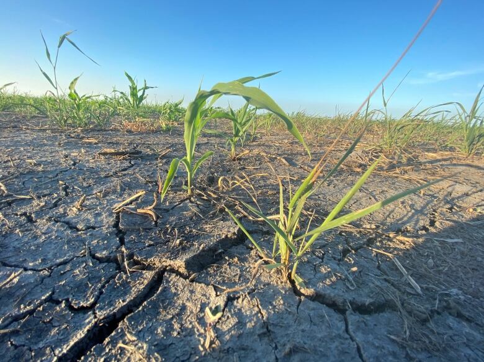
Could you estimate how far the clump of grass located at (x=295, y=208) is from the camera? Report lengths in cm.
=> 43.6 centimeters.
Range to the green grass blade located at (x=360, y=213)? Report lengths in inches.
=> 12.5 inches.
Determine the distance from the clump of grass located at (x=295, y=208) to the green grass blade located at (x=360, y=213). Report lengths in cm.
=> 12.8 centimeters.
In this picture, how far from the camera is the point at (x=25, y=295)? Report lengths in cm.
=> 38.4 centimeters.
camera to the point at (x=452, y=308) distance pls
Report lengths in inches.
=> 15.8 inches.
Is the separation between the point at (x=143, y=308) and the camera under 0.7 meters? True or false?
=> True.
